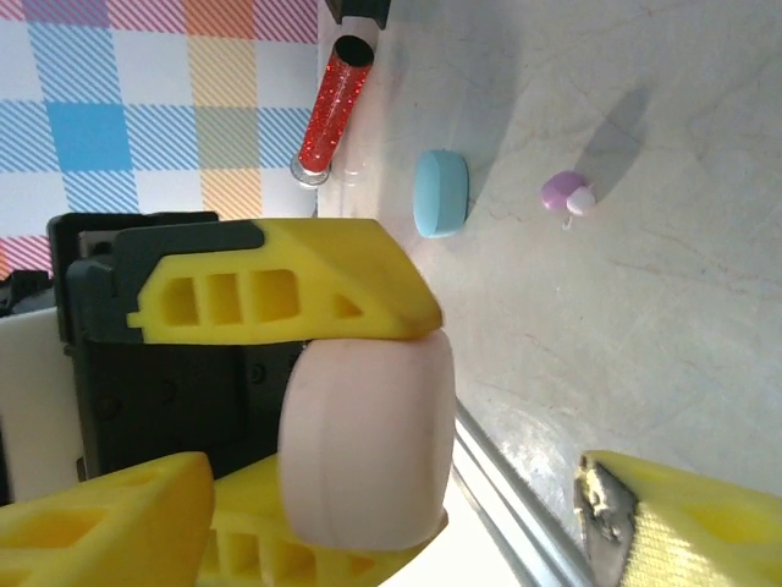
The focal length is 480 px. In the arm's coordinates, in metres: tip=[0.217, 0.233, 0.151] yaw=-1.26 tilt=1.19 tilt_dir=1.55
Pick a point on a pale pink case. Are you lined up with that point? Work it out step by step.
Pale pink case: at (367, 453)
Where the gripper would land if lowered straight down: (392, 476)
Offset right in the picture ≈ 0.007 m, ignoring height (the point only appears left of the landing spot because of the viewpoint)
Offset up in the picture ≈ 0.010 m
Picture right, in the arm's axes = (cos(yaw), sin(yaw)) = (cos(-1.26), sin(-1.26)) = (0.306, -0.952)
Picture up, in the arm's axes = (-sin(yaw), cos(yaw)) = (0.952, 0.306)
Move = offset right × picture right + offset up × picture up = 0.007 × (0.306, -0.952) + 0.010 × (0.952, 0.306) = (0.012, -0.004) m
Target = tip + move = (0.217, 0.233) + (0.012, -0.004) = (0.229, 0.229) m
Distance to move = √(0.012² + (-0.004)²) = 0.013 m
Lined up (within 0.02 m)? 0.013 < 0.02, so yes
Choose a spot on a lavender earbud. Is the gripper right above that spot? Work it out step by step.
Lavender earbud: at (563, 192)
Where the gripper would land if lowered straight down: (392, 476)
Offset right in the picture ≈ -0.100 m, ignoring height (the point only appears right of the landing spot because of the viewpoint)
Offset up in the picture ≈ 0.062 m
Picture right, in the arm's axes = (cos(yaw), sin(yaw)) = (cos(-1.26), sin(-1.26)) = (0.306, -0.952)
Picture up, in the arm's axes = (-sin(yaw), cos(yaw)) = (0.952, 0.306)
Move = offset right × picture right + offset up × picture up = -0.100 × (0.306, -0.952) + 0.062 × (0.952, 0.306) = (0.028, 0.114) m
Target = tip + move = (0.217, 0.233) + (0.028, 0.114) = (0.245, 0.347) m
Distance to move = √(0.028² + 0.114²) = 0.117 m
Lined up (within 0.02 m)? 0.117 ≥ 0.02, so no
